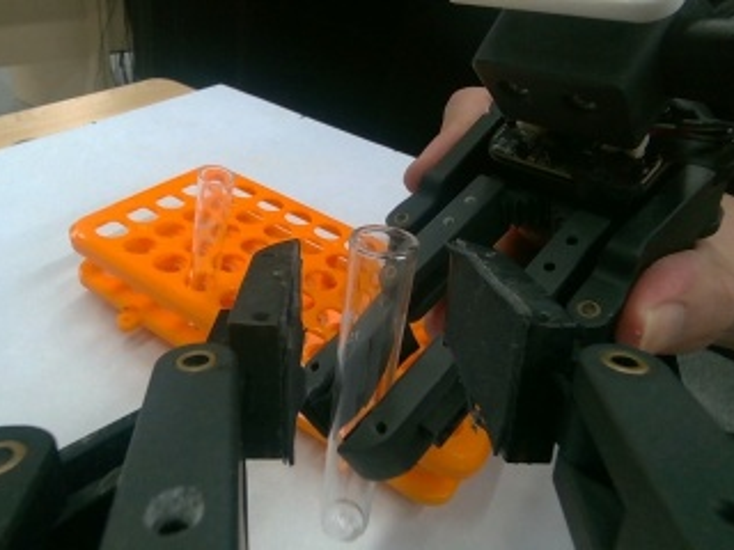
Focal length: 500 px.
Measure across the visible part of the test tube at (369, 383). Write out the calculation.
True size ≈ 1.3 cm
Endpoints: (336, 378), (388, 387)
Size in pixels = sqrt((388 - 336)^2 + (387 - 378)^2) = 53 px
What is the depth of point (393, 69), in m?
1.13
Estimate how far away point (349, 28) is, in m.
1.15
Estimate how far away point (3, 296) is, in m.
0.29
